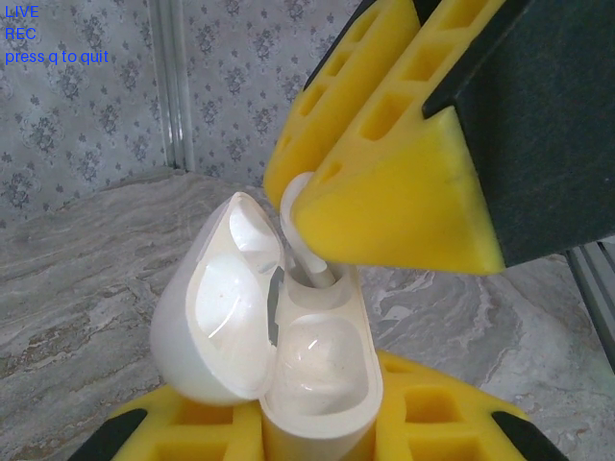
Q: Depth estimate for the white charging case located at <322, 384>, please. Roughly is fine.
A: 7 centimetres
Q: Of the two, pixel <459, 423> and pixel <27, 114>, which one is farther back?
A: pixel <27, 114>
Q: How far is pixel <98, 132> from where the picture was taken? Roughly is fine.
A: 61 centimetres
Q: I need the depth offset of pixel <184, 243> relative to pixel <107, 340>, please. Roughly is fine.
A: 15 centimetres
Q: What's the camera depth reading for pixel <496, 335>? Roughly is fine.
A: 38 centimetres
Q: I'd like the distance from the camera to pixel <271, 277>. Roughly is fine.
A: 9 centimetres
